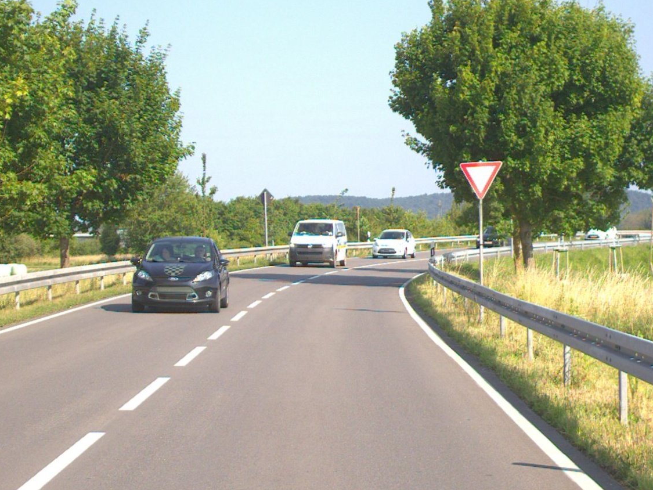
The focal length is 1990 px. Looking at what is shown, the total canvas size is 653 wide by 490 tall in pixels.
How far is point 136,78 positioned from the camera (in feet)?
196

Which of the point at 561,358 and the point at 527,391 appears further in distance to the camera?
the point at 561,358

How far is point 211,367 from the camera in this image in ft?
73.4

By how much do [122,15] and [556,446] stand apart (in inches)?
1900

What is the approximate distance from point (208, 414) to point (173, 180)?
145ft

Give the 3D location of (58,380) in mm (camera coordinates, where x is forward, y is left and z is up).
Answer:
(20188, 2721, -1366)

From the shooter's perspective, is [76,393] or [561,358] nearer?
[76,393]

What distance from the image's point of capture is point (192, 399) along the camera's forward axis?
59.0ft

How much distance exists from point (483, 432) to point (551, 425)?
0.81 meters

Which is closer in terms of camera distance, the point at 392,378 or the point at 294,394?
the point at 294,394

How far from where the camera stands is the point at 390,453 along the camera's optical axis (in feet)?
45.2

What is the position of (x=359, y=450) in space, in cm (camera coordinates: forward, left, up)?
(1405, -23, -144)

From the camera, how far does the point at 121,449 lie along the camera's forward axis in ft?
45.8

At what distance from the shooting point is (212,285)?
38.7 metres

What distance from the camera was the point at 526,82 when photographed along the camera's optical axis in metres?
55.8

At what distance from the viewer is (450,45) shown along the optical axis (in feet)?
192

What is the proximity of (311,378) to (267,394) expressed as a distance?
205 centimetres

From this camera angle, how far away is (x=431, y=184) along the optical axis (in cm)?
3828

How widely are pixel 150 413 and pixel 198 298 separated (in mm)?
22405

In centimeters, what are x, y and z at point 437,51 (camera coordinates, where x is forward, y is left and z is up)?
(5963, -335, 575)

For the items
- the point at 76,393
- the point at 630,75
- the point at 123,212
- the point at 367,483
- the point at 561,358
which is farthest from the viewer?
the point at 123,212

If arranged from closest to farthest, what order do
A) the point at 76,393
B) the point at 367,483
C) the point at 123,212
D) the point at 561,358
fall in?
1. the point at 367,483
2. the point at 76,393
3. the point at 561,358
4. the point at 123,212

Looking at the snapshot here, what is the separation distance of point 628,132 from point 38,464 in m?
44.7
